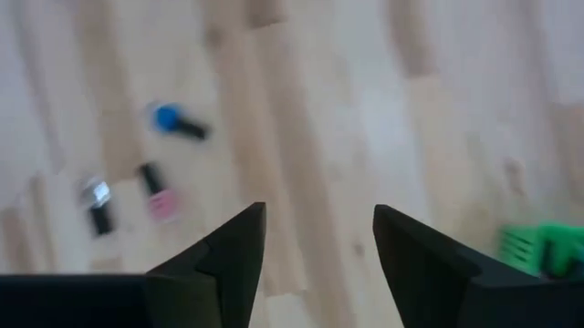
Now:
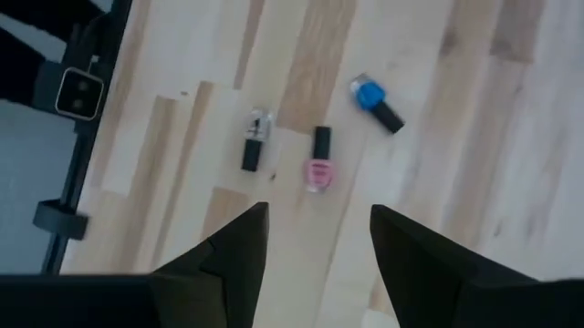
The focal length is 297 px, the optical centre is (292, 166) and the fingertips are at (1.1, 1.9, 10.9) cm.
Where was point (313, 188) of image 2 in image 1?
[165, 219]
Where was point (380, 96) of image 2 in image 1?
[171, 114]
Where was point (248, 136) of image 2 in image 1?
[89, 206]
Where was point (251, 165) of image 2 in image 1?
[104, 228]
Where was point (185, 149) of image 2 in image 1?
[47, 243]
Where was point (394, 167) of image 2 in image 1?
[220, 164]
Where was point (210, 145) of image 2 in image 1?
[66, 229]
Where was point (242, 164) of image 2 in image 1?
[98, 232]
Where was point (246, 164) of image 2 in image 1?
[101, 229]
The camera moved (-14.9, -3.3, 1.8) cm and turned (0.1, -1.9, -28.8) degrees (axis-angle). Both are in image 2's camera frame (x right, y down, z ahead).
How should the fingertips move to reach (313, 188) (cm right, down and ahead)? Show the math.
Same point in image 1: (165, 219)
Lens distortion: small
With the camera's turn undone = (165, 219) rotated by (-0.1, 1.9, 28.8) degrees = (166, 154)
Parallax in x = 166 - 313 = -147 px
Pixels from centre = 166 - 292 = -126 px
Depth = (focal length × move right - pixels from centre × move ahead) / parallax = (297 × (-14.9) - (-126) × 1.8) / (-147) = (-4425.3 - (-226.8)) / (-147) = -4198.5 / (-147) = 28.6 cm
Right of the camera = (x - centre x) × depth / focal length = (313 - 292) × 28.6 / 297 = 2.0 cm
Down from the camera = (y - centre y) × depth / focal length = (188 - 166) × 28.6 / 297 = 2.1 cm
Offset = (right, down, depth) - fingertips = (2.0, 2.1, 28.6) - (1.1, 1.9, 10.9) = (0.9, 0.2, 17.7) cm
Between the fingers? no
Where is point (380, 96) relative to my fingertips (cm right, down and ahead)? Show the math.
Same point in image 1: (171, 114)
Lens distortion: small
With the camera's turn undone = (171, 114) rotated by (-0.1, 1.9, 28.8) degrees = (221, 66)
Parallax in x = 221 - 380 = -159 px
Pixels from centre = 221 - 292 = -71 px
Depth = (focal length × move right - pixels from centre × move ahead) / parallax = (297 × (-14.9) - (-71) × 1.8) / (-159) = (-4425.3 - (-127.8)) / (-159) = -4297.5 / (-159) = 27.0 cm
Right of the camera = (x - centre x) × depth / focal length = (380 - 292) × 27.0 / 297 = 8.0 cm
Down from the camera = (y - centre y) × depth / focal length = (96 - 166) × 27.0 / 297 = -6.4 cm
Offset = (right, down, depth) - fingertips = (8.0, -6.4, 27.0) - (1.1, 1.9, 10.9) = (6.9, -8.3, 16.1) cm
Between the fingers? no
